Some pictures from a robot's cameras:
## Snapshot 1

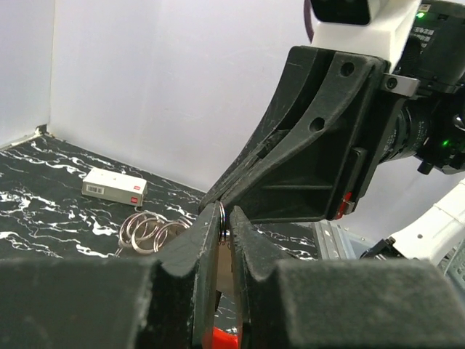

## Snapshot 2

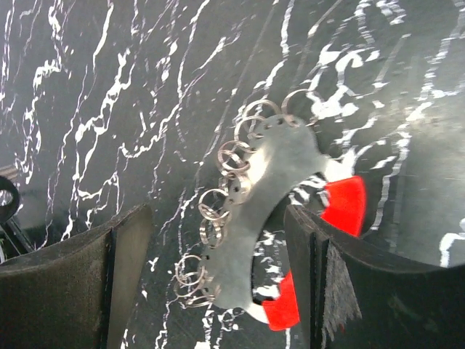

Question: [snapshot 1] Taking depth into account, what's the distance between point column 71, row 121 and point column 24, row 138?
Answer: about 11.6 cm

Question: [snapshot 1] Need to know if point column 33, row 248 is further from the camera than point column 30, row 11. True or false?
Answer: false

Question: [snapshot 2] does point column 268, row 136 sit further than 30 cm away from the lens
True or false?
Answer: false

